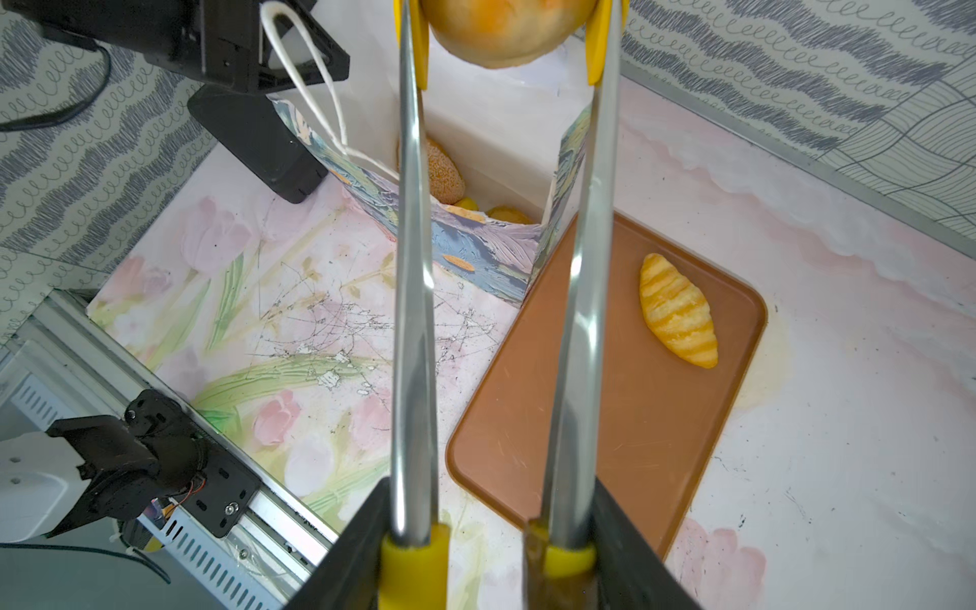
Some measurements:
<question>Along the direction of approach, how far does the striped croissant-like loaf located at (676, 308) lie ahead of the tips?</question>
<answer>Around 11.4in</answer>
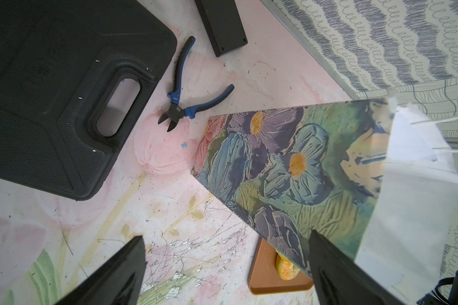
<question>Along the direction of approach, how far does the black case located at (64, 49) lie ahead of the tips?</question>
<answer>Around 5.5in</answer>
